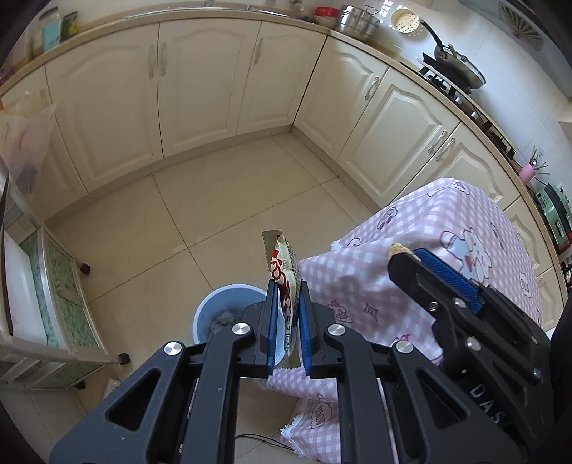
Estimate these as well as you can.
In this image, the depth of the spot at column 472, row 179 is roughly 67.9 centimeters.
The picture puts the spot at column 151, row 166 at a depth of 91.9 centimeters.
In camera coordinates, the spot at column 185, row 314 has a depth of 70.8 centimeters.
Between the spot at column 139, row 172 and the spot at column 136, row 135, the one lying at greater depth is the spot at column 139, row 172.
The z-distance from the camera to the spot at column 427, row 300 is 8.8 centimeters.
